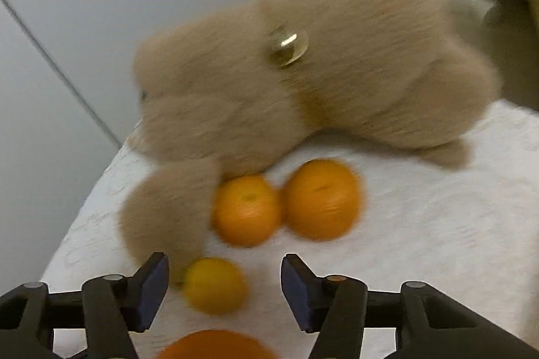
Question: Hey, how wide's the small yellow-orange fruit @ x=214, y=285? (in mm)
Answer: Something like 38 millimetres.

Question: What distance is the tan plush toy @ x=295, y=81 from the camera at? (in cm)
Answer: That's 17.6 centimetres.

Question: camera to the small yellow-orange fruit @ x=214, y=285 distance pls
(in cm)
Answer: 19.1 centimetres, roughly.

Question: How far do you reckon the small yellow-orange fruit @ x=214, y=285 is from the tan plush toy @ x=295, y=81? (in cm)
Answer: roughly 11.6 centimetres

